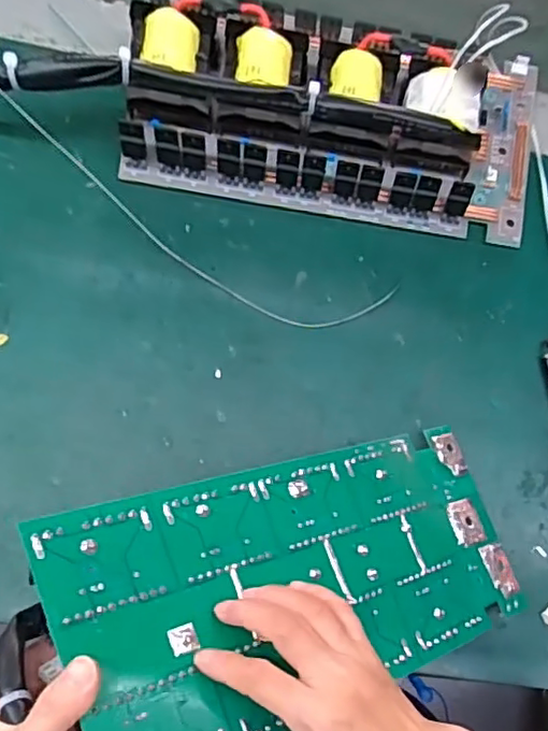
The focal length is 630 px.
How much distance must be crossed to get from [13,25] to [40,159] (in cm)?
9.8

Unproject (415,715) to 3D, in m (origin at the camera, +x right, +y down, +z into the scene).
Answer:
(0.068, 0.169, 0.271)

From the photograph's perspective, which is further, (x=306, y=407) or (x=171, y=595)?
(x=306, y=407)

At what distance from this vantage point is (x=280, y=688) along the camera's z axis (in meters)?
0.26

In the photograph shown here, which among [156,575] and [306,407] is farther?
[306,407]

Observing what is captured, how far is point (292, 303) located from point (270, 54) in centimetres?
15.4

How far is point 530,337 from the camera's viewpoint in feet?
1.51

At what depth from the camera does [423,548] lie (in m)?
0.38

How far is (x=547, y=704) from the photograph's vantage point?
95.9 centimetres

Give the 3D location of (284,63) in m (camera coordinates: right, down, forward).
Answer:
(0.010, -0.188, 0.457)

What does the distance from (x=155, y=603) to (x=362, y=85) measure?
0.35 m

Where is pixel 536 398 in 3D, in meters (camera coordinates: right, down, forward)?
(0.195, 0.026, 0.452)

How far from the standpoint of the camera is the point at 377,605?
340mm

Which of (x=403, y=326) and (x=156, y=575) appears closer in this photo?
(x=156, y=575)

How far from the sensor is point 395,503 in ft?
1.26

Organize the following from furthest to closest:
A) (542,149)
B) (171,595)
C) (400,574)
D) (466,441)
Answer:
(542,149) → (466,441) → (400,574) → (171,595)

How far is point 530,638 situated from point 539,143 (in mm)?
365

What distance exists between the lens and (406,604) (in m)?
0.35

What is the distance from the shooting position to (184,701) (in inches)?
10.74

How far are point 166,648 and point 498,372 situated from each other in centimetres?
30.6

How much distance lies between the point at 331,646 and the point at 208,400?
21.5 cm

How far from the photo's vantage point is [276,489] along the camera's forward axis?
35.3cm

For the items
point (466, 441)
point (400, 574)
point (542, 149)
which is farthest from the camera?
point (542, 149)
